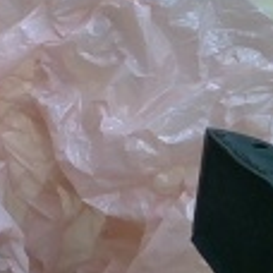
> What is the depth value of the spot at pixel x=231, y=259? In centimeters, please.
9.7 centimeters.
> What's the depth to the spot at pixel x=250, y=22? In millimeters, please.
187 millimeters.
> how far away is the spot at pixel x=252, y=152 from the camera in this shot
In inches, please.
3.9 inches.
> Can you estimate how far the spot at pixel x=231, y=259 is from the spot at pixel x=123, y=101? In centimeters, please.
8.8 centimeters.
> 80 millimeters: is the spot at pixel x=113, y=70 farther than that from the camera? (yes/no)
Yes.
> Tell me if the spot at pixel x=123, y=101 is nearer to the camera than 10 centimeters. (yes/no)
No.
